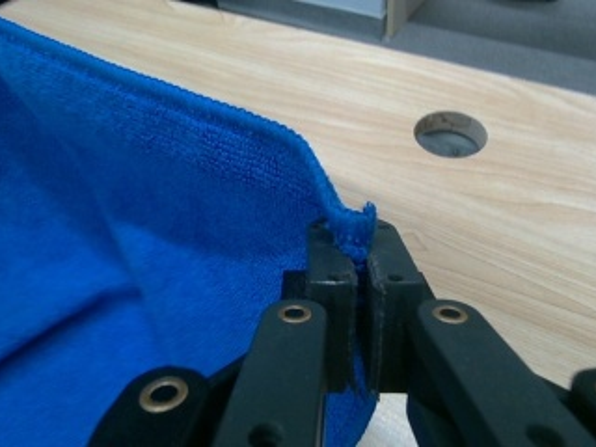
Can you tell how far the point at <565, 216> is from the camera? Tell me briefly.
Depth: 0.229 m.
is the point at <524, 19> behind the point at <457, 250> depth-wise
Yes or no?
yes
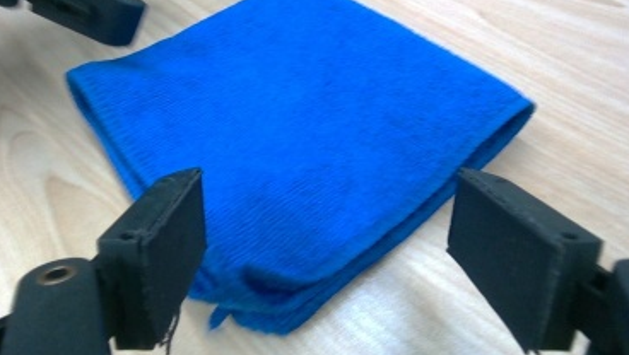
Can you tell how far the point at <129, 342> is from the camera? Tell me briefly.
Depth: 0.066 m.
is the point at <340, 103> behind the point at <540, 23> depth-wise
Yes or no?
no
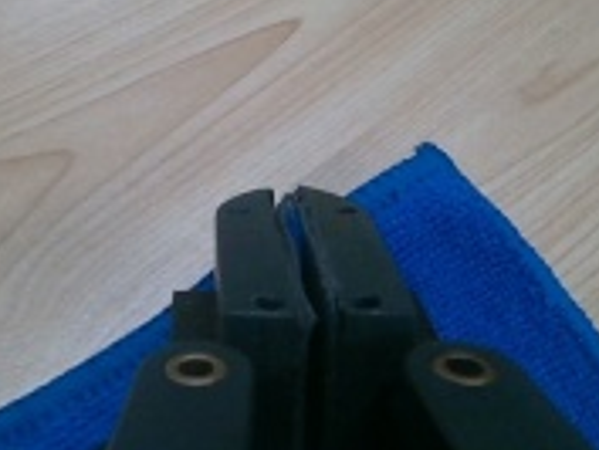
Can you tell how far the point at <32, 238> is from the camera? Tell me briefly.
Depth: 0.148 m.
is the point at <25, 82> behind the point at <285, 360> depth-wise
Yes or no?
yes
